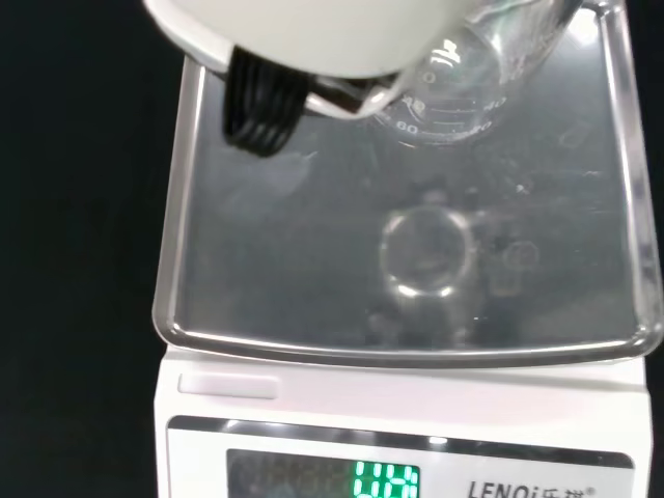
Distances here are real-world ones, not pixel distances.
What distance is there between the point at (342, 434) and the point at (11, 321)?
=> 15.4 centimetres
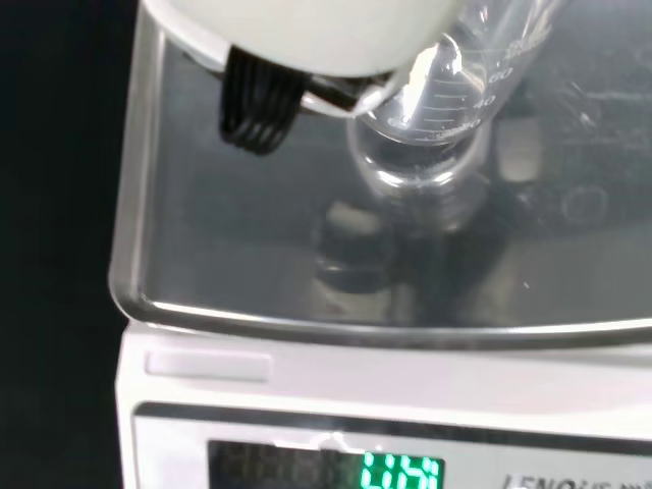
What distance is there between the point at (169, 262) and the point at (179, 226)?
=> 1.2 centimetres
